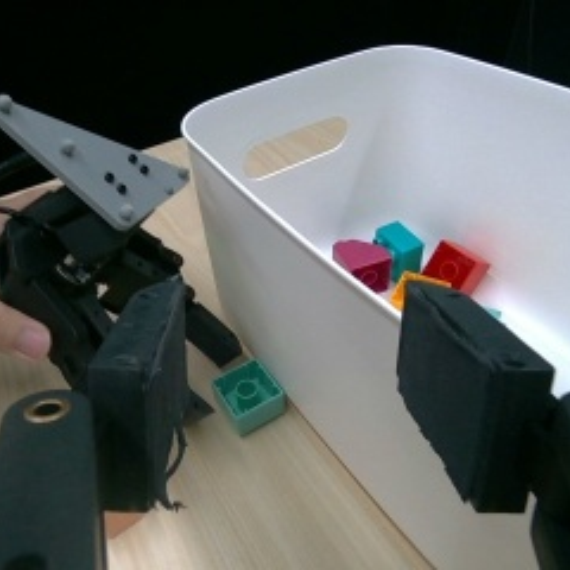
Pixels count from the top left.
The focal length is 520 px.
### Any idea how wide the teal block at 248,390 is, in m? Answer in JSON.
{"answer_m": 0.032}

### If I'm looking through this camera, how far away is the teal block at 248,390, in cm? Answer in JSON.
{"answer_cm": 30.4}

